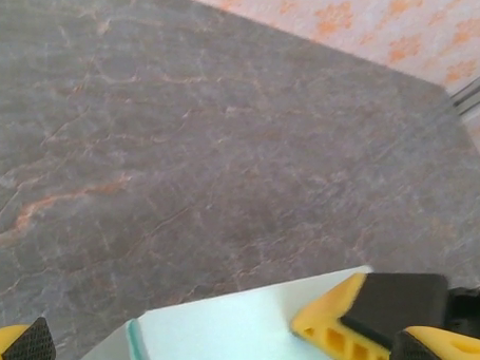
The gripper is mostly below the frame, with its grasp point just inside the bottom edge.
The gripper needs to line up with the paper box located at (230, 344); what side-to-side move does that take in cm?
=> right by 0.4
Depth to the paper box located at (230, 344), please. Give it in cm.
=> 17.8
